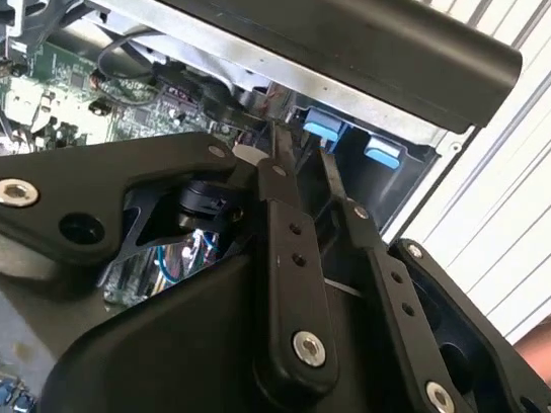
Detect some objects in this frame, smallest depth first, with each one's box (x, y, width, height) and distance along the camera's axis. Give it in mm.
black cable: [59, 2, 35, 26]; 214 mm
black cable: [96, 28, 66, 52]; 233 mm
black cable: [97, 25, 55, 45]; 328 mm

